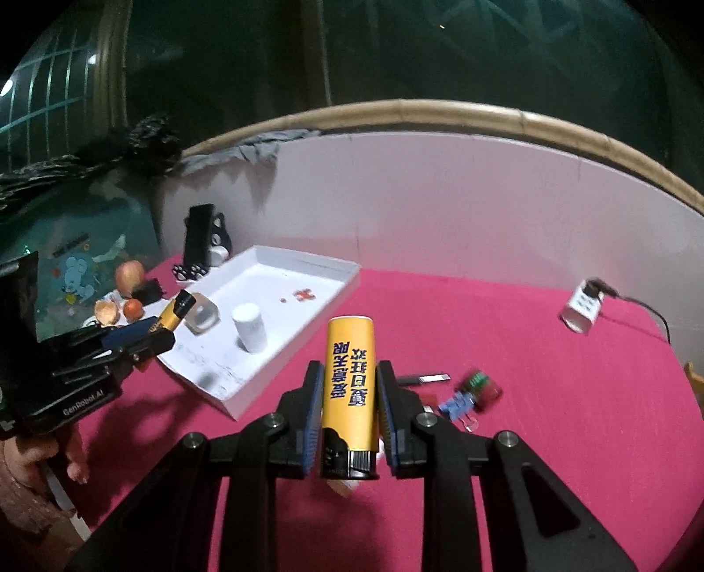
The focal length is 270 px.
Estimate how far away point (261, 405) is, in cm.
26.6
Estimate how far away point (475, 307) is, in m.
0.376
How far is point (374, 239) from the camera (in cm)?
46.9
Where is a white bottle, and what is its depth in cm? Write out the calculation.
Position in the image: (249, 328)
Endpoints: (237, 332), (264, 324)
Apparent size = sqrt((264 - 237)**2 + (332 - 324)**2) = 28 px
Real size ~ 3.4 cm
Depth = focal length * real size / apparent size = 270 * 3.4 / 28 = 32.8 cm
